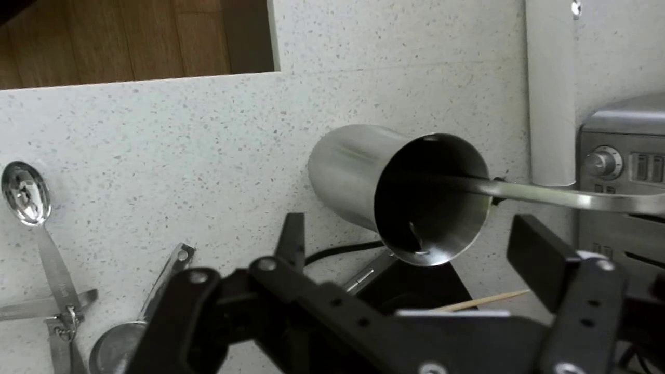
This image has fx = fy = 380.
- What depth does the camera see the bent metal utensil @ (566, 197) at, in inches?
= 8.2
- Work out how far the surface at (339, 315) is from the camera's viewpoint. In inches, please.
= 3.4
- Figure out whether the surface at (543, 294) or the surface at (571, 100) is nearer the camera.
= surface at (543, 294)
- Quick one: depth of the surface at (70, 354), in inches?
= 12.7
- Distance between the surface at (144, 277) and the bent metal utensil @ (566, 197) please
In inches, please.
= 12.9
